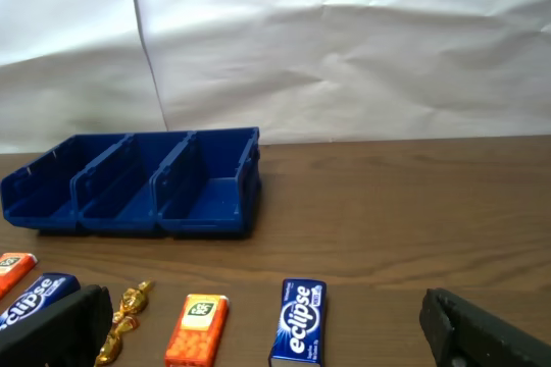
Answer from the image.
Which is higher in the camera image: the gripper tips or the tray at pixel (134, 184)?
The tray at pixel (134, 184).

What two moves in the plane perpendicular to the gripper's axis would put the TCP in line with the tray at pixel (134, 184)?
Left: 208 millimeters; down: 157 millimeters.

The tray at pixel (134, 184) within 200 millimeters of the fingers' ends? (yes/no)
No.

